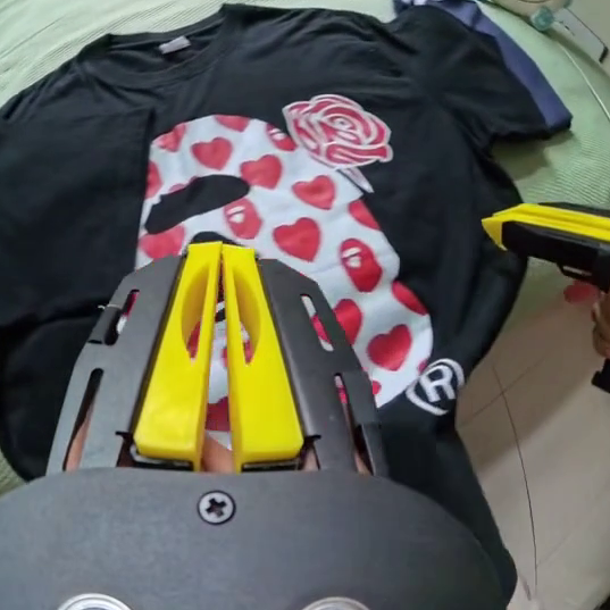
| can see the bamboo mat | no |
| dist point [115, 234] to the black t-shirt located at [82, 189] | 8 cm |
